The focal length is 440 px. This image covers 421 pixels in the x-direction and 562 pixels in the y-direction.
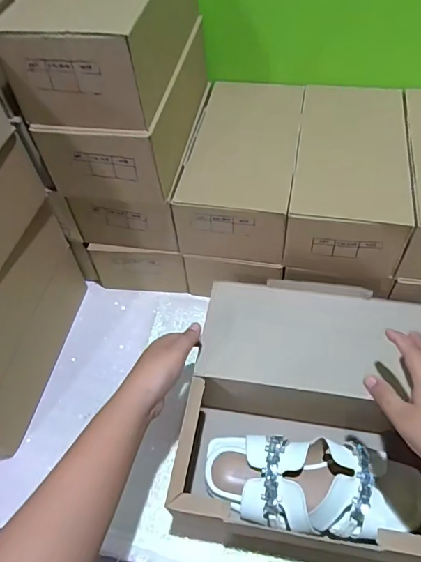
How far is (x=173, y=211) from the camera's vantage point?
0.55 meters

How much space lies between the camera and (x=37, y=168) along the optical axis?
1.710 ft

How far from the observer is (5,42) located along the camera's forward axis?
40.0 cm

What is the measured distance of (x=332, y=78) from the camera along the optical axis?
0.61 meters

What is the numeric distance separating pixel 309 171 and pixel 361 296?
17.0 centimetres

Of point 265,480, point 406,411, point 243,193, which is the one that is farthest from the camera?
point 243,193

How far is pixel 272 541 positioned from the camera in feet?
1.58

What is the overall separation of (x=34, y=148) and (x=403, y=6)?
487 millimetres

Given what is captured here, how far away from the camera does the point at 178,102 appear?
54.1 cm

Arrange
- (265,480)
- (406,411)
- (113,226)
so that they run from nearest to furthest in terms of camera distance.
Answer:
(406,411) → (265,480) → (113,226)

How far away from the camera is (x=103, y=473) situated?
36.2 cm

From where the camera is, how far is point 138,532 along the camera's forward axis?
0.50m

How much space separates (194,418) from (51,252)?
29.4 cm

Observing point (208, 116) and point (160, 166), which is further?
point (208, 116)

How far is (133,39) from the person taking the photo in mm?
387

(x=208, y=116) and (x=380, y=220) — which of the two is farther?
(x=208, y=116)

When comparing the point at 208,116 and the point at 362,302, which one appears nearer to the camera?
the point at 362,302

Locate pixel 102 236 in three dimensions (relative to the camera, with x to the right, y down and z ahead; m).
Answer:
(-0.151, -0.062, 0.616)

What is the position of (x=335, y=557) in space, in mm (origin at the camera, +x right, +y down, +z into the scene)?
(133, 295, 467)

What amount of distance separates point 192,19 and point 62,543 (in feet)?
1.89

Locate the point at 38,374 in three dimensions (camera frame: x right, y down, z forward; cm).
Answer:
(-23.2, 12.6, 59.2)

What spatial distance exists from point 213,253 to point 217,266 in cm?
3.1

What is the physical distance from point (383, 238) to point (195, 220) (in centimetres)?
22.4
